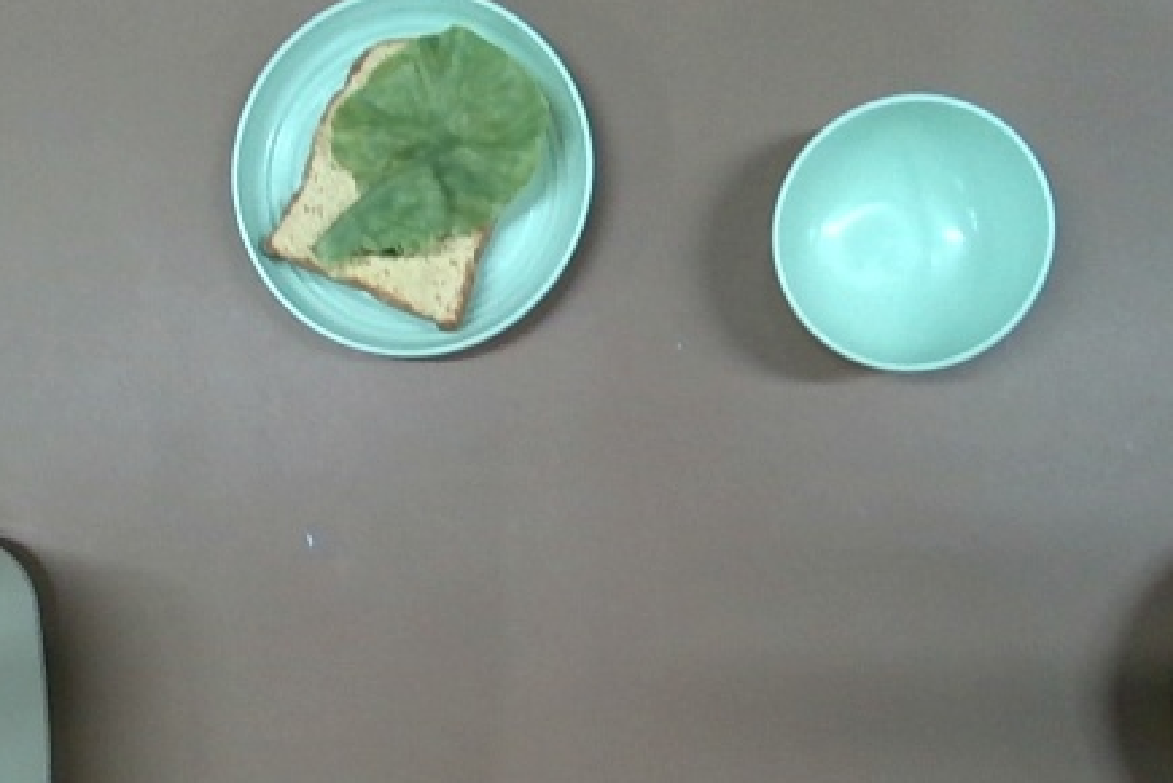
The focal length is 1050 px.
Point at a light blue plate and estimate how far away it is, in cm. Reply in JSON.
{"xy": [536, 235], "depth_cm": 57.4}
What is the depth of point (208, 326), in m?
0.609
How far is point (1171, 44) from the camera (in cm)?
54.1
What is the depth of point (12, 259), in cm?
61.9
